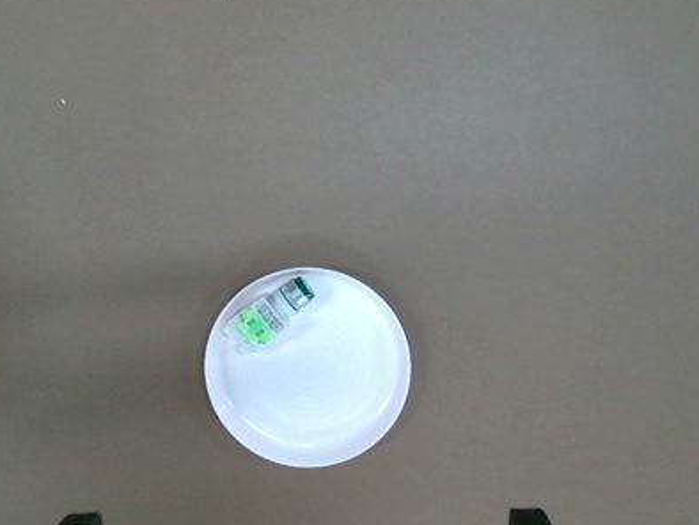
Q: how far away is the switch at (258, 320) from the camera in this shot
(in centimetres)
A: Roughly 59.6 centimeters from the viewpoint.
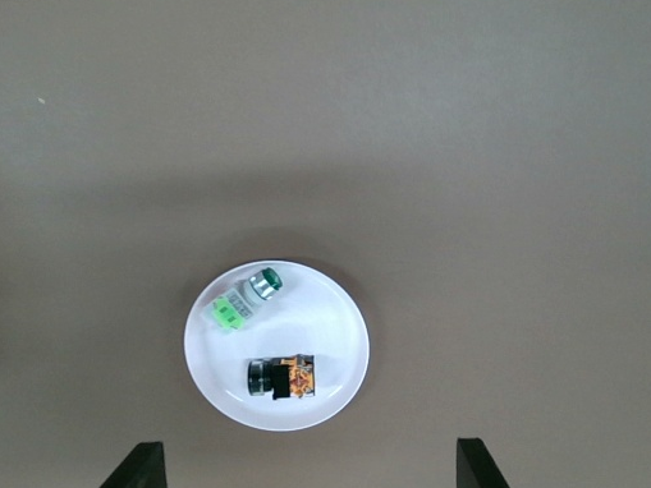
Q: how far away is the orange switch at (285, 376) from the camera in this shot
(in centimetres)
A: Roughly 48.5 centimeters from the viewpoint.
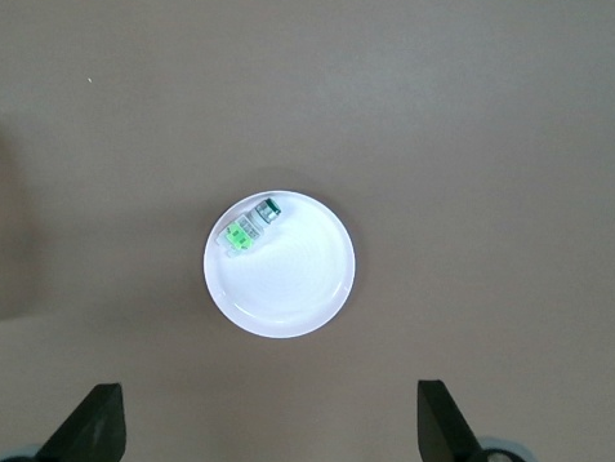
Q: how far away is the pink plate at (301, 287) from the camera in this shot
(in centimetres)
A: Roughly 63.1 centimeters from the viewpoint.
